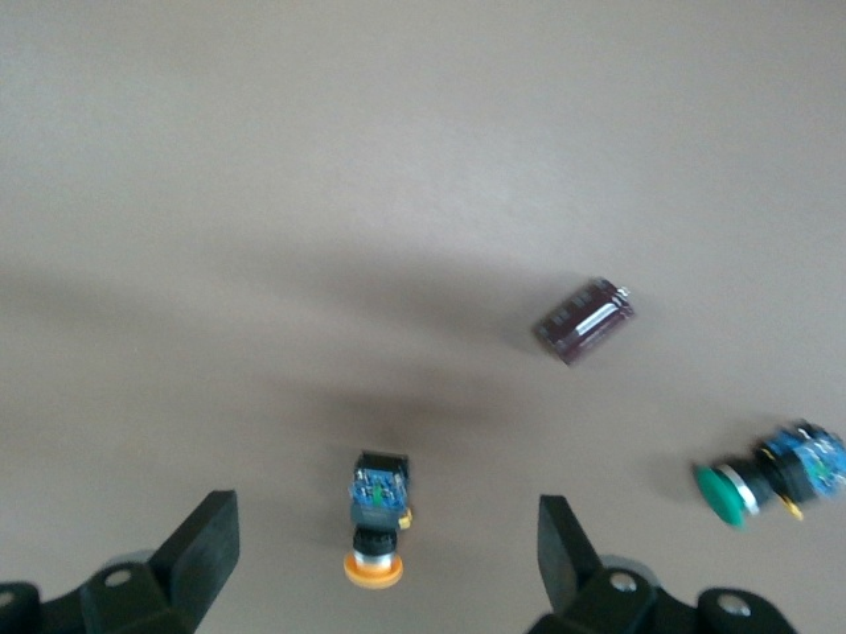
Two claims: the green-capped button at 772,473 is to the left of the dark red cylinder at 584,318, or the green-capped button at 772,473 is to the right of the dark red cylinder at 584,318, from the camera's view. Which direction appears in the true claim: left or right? Right
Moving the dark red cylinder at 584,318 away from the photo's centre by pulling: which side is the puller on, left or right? Right
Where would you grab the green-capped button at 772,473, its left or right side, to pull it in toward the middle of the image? Left
